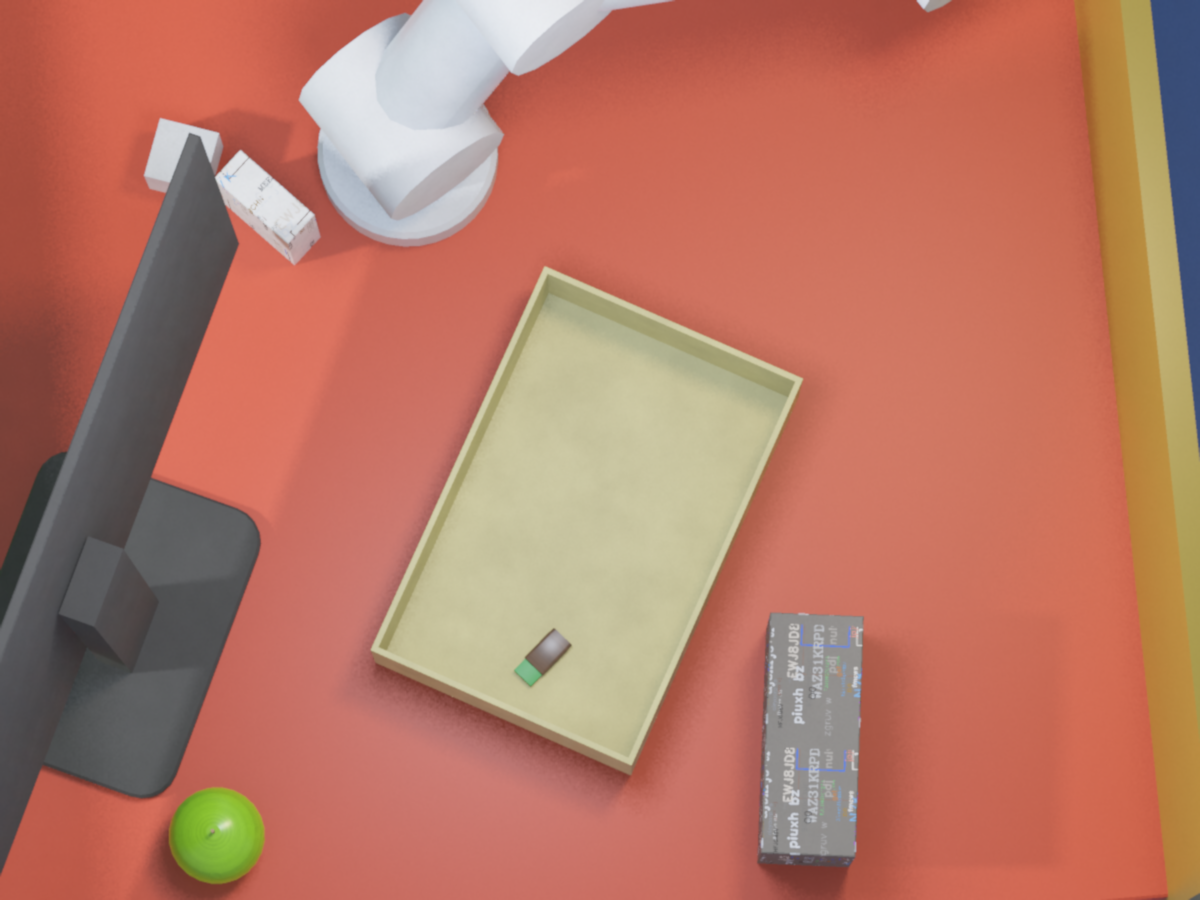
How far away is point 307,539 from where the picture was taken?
3.57 m

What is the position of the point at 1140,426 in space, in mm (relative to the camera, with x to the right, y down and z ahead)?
(376, -16, 3460)

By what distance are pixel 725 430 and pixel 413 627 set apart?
26.6 cm

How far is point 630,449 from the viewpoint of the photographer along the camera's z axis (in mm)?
3581

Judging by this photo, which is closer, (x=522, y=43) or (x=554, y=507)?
(x=522, y=43)

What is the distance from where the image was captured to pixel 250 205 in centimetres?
353.1

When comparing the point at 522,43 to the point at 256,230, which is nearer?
the point at 522,43

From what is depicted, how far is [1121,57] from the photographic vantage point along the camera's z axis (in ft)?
11.12

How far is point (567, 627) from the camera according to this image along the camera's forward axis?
11.682ft

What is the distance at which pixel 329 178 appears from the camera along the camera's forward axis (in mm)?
3580

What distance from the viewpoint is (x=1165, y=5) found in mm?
4578

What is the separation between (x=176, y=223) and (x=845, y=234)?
0.60 m

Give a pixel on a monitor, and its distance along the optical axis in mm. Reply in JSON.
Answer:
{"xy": [78, 597], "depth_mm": 3285}

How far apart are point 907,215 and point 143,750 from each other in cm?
67.4

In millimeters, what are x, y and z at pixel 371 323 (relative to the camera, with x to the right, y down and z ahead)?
(-165, -92, 3599)

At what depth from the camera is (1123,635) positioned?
3563 mm

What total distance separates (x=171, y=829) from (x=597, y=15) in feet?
2.14
